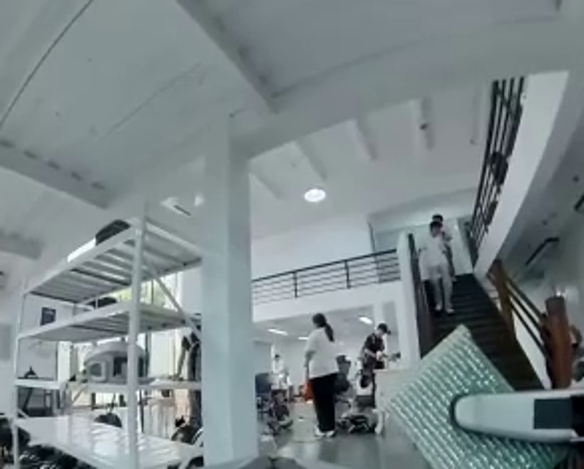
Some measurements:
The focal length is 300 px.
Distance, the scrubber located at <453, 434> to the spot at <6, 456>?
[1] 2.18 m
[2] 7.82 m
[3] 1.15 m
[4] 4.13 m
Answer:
4
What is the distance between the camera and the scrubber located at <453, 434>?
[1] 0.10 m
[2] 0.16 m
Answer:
2
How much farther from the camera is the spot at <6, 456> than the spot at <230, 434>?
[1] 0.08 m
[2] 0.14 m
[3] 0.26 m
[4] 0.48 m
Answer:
4
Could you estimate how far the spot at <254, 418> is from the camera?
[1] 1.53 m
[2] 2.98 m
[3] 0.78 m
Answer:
1
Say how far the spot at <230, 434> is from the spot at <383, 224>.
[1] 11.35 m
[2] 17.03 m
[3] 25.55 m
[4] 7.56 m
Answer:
4
